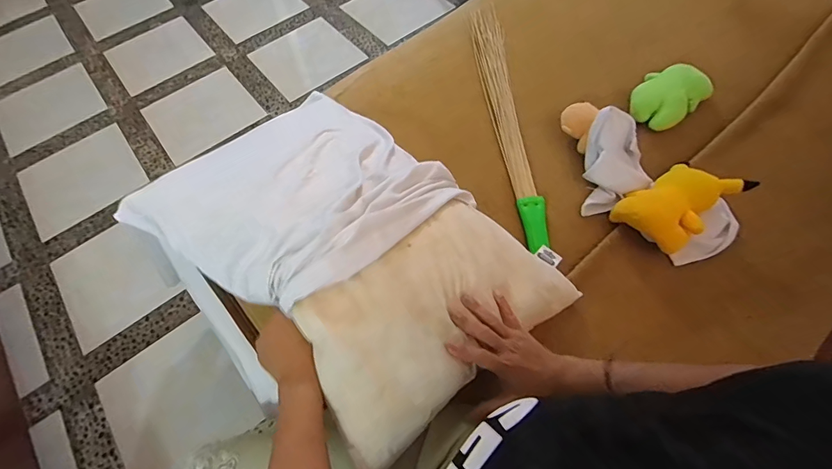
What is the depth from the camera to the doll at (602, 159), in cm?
78.2
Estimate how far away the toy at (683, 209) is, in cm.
71.4
